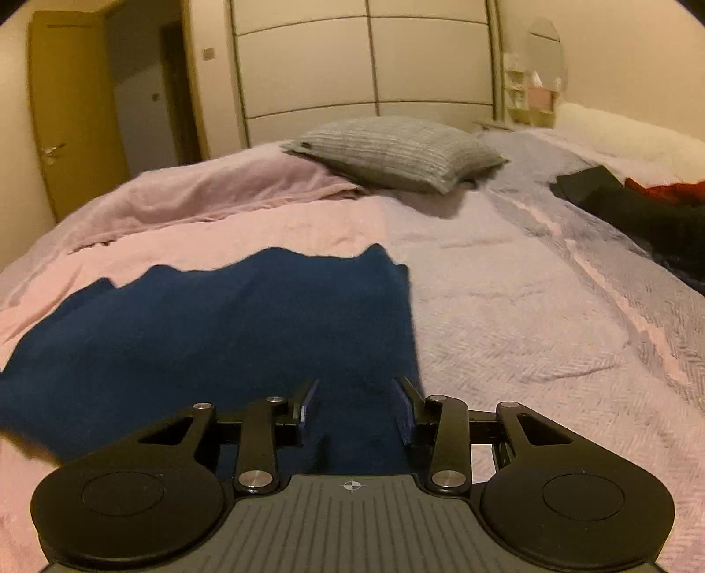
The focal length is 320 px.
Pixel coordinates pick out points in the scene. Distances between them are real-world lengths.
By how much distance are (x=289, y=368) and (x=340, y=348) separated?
3.8 cm

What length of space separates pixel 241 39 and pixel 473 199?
206.6cm

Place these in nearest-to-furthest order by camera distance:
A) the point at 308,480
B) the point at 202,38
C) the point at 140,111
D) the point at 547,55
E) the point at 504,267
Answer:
the point at 308,480, the point at 504,267, the point at 547,55, the point at 202,38, the point at 140,111

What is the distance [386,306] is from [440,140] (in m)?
0.465

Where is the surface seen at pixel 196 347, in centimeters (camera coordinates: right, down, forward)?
(-10.9, 3.2, 22.4)

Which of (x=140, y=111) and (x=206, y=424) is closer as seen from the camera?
(x=206, y=424)

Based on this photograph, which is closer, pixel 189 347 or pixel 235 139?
pixel 189 347

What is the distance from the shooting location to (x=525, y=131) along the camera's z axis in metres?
0.877

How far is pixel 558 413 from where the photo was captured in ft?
0.610

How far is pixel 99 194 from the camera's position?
65.12 inches

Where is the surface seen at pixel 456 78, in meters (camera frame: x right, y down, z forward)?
(0.768, -1.530, 1.756)

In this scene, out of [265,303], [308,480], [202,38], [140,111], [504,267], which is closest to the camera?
[308,480]

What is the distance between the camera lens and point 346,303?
0.874ft

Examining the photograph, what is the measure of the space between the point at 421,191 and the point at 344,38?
72.81 inches

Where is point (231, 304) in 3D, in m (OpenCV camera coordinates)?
(-0.094, 0.001, 0.265)

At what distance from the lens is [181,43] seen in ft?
7.295

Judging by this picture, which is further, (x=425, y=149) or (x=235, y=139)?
(x=235, y=139)

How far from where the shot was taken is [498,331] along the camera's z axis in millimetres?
271

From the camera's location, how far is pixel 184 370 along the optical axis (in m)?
0.207

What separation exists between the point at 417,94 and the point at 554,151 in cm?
150.2

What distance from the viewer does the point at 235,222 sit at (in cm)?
62.0

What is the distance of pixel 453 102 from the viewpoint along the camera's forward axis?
6.062 feet

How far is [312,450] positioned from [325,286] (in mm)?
154
